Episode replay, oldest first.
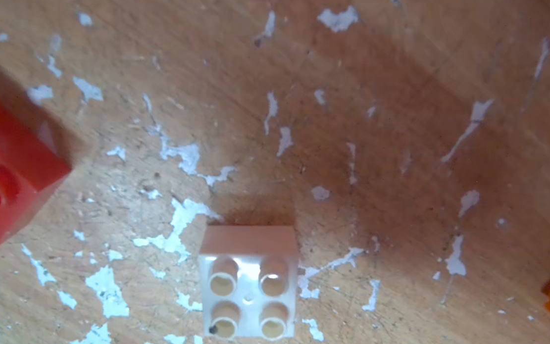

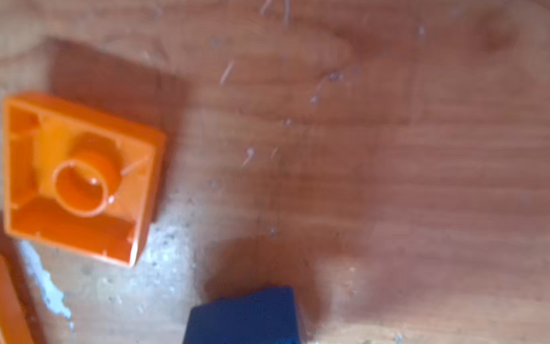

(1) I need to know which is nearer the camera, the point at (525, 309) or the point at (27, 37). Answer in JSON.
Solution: {"value": "point at (27, 37)"}
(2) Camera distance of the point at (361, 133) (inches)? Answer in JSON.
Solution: {"value_in": 3.4}
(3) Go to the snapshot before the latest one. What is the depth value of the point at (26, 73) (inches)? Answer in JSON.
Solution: {"value_in": 4.4}
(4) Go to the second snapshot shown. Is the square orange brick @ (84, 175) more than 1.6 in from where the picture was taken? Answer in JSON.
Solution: {"value": true}
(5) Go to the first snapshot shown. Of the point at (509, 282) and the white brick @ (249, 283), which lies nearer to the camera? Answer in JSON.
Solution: {"value": "white brick @ (249, 283)"}
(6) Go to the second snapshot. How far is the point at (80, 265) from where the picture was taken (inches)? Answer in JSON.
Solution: {"value_in": 3.8}
